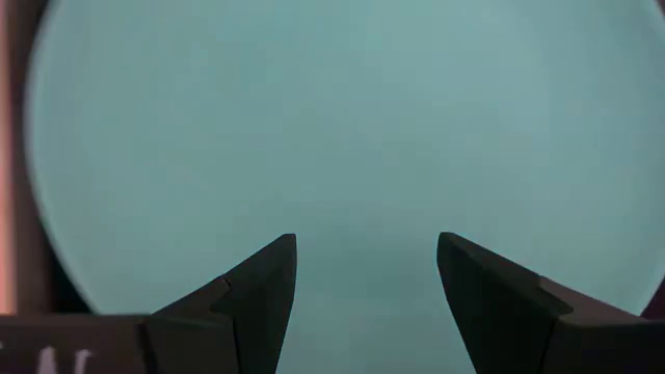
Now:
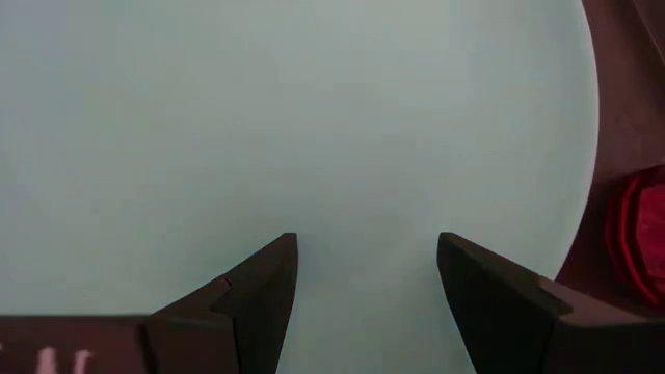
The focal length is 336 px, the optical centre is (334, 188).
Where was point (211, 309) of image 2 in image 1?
on the gripper
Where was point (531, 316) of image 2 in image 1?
on the gripper
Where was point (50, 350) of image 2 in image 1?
on the gripper
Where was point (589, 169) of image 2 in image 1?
out of view
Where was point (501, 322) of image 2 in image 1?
on the gripper
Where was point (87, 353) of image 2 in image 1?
on the gripper
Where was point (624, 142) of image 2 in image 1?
out of view
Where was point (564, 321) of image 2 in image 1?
on the gripper
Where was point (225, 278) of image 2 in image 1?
on the gripper
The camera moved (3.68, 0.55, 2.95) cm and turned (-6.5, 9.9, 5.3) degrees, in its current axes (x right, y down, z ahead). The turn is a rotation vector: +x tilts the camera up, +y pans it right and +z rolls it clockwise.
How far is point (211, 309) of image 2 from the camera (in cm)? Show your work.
Same point in image 1: it moves with the camera, so can't triangulate
Depth ≈ 5.9 cm
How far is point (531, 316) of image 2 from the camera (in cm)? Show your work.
Same point in image 1: it moves with the camera, so can't triangulate
Depth ≈ 6.2 cm
